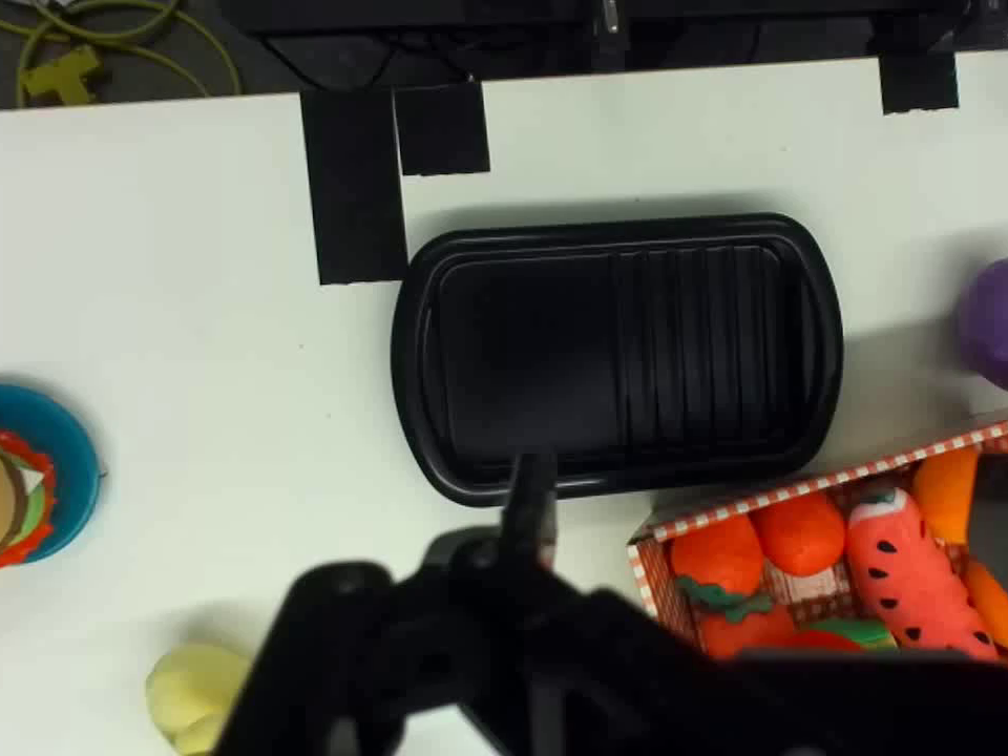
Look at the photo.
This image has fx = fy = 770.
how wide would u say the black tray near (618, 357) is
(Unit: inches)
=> Approximately 6.2 in
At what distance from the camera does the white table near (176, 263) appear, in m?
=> Approximately 0.426 m
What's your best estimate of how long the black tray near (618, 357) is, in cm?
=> Approximately 26.2 cm
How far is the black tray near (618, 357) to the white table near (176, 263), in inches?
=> Approximately 10.0 in
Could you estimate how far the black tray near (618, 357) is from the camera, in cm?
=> Approximately 46.6 cm
